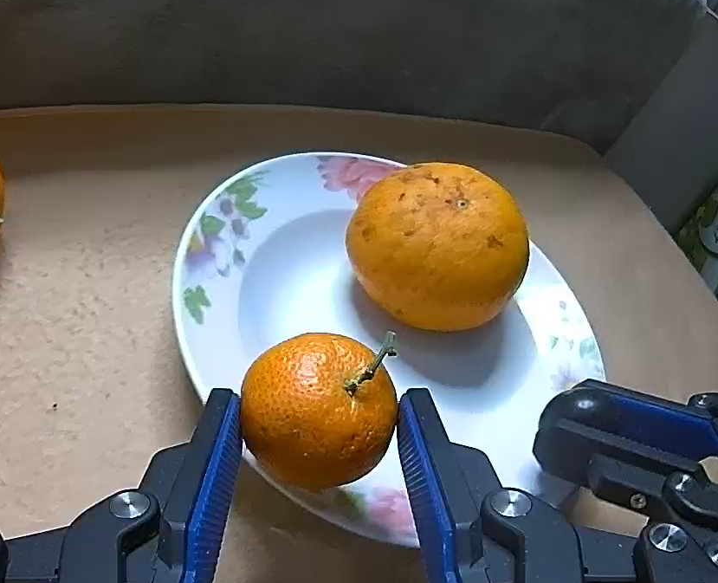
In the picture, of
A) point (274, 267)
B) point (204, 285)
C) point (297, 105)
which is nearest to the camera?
point (204, 285)

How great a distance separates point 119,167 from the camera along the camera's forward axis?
222 millimetres

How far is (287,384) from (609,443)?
9.7 centimetres

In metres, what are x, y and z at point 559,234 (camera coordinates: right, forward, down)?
(0.129, 0.324, -0.035)

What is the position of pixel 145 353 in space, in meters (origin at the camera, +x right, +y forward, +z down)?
(-0.076, 0.179, 0.023)

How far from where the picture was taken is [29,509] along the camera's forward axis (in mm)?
129

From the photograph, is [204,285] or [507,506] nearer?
[507,506]

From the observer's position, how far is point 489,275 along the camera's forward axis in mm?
194

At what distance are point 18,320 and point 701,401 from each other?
9.49 inches

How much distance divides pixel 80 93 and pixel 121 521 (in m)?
0.206

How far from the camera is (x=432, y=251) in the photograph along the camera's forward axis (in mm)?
191

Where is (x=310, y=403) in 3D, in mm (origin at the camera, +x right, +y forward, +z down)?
(-10, 109, 23)

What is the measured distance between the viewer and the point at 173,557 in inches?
2.81

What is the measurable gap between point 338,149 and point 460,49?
0.339ft

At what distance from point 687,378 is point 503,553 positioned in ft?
0.918

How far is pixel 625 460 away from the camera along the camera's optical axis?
136mm

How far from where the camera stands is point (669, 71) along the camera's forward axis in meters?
0.389

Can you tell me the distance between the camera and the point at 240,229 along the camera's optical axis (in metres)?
0.203

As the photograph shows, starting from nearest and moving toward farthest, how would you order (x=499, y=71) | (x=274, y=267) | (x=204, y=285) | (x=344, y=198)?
1. (x=204, y=285)
2. (x=274, y=267)
3. (x=344, y=198)
4. (x=499, y=71)

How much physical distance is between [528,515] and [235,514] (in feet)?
0.351

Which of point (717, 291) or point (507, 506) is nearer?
point (507, 506)

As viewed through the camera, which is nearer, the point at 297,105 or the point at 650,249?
the point at 297,105

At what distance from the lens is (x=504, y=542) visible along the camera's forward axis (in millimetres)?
76
